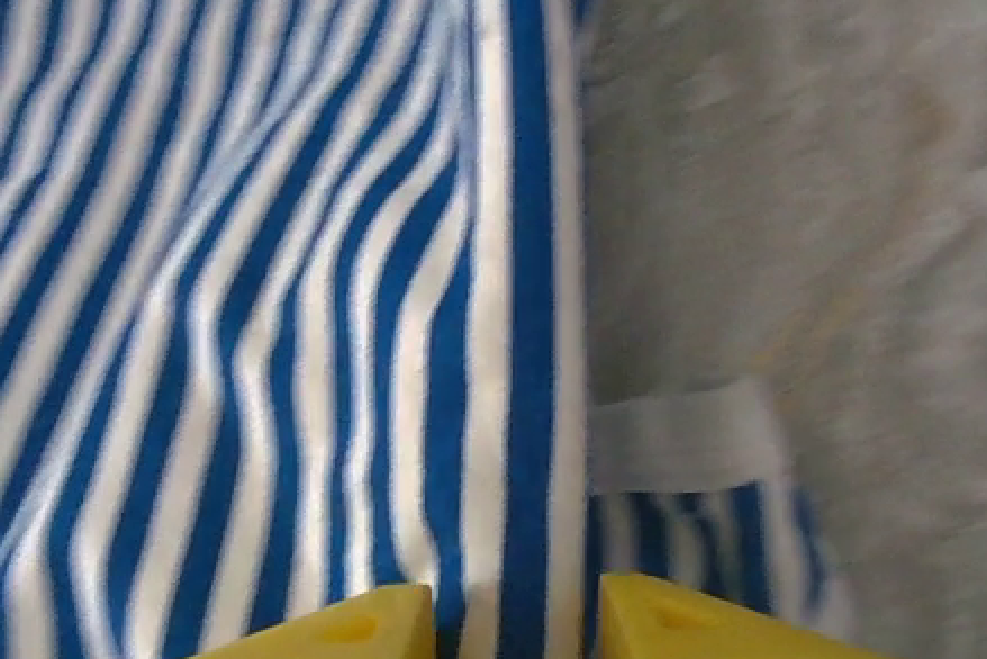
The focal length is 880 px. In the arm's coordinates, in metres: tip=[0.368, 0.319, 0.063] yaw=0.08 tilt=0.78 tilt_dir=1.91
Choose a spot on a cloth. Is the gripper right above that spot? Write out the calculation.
Cloth: pixel (189, 199)
Going straight down, the gripper lands at: (527, 618)
Offset right in the image ≈ -0.076 m
Offset up in the image ≈ 0.076 m
Image right, in the arm's axes = (cos(yaw), sin(yaw)) = (cos(0.08), sin(0.08)) = (0.997, 0.080)
Image up, in the arm's axes = (-sin(yaw), cos(yaw)) = (-0.080, 0.997)
Move = offset right × image right + offset up × image up = -0.076 × (0.997, 0.080) + 0.076 × (-0.080, 0.997) = (-0.082, 0.070) m
Goal = tip + move = (0.368, 0.319) + (-0.082, 0.070) = (0.286, 0.389) m
Length of the move = √((-0.082)² + 0.070²) = 0.108 m
Lined up (within 0.02 m)? 0.108 ≥ 0.02, so no
